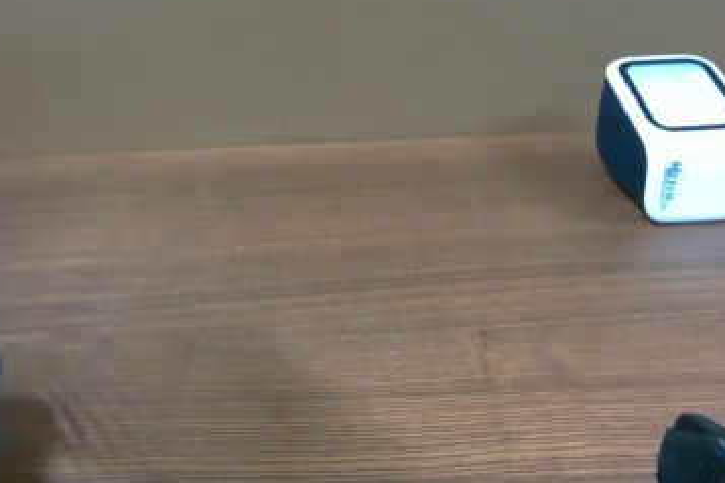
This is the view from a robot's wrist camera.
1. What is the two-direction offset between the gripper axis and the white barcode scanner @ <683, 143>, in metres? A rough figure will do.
right by 0.24 metres and down by 0.08 metres
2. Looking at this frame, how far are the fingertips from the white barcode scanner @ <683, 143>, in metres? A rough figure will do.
0.44 metres
